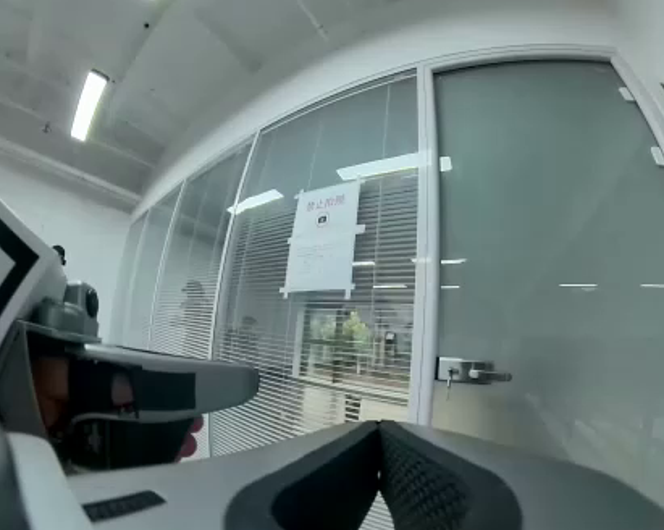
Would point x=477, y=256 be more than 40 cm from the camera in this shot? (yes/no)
yes
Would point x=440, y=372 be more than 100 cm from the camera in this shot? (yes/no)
no
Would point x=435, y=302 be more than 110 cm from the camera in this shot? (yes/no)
no
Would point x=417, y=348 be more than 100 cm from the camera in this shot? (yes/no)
no
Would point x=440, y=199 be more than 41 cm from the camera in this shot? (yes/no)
yes
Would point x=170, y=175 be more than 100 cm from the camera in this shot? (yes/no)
yes
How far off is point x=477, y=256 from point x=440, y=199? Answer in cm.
The distance of point x=440, y=199 from point x=477, y=256 is about 26 cm.
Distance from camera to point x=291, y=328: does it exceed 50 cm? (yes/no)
yes
